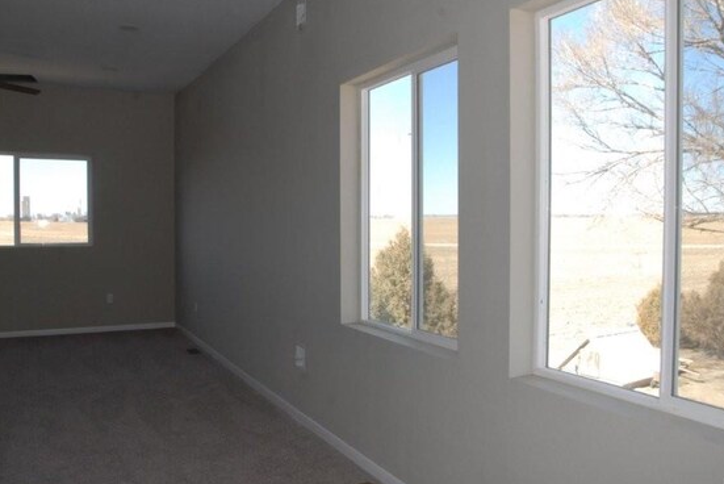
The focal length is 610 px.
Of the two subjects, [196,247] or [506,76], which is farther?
[196,247]

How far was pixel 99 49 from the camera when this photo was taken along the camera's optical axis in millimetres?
5490

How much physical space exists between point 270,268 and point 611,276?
114 inches

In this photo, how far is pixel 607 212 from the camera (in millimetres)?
2083

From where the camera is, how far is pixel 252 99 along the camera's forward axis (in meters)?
4.86

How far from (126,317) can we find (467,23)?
6.29 m

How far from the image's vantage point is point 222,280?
5751 millimetres

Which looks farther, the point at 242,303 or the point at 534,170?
the point at 242,303

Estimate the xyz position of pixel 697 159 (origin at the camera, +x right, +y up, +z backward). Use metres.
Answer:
(0.96, 0.24, -1.77)

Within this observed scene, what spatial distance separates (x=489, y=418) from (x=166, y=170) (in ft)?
20.4

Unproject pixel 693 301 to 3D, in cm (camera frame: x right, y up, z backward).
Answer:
(96, -17, -179)

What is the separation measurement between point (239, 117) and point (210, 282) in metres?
1.82

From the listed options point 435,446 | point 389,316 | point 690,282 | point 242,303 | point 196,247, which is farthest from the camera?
point 196,247

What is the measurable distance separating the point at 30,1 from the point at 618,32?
4.02m

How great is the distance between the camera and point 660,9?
188cm

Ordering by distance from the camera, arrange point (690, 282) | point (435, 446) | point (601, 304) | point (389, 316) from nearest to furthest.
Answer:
point (690, 282) → point (601, 304) → point (435, 446) → point (389, 316)

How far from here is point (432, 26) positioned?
266cm

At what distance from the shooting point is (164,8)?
441 centimetres

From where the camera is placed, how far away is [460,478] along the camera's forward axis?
2572 mm

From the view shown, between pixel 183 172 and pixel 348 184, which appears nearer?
pixel 348 184

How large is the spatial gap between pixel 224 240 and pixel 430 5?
11.6 feet

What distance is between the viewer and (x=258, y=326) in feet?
15.8

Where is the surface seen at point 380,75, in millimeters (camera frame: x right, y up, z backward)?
(98, 892, -3266)
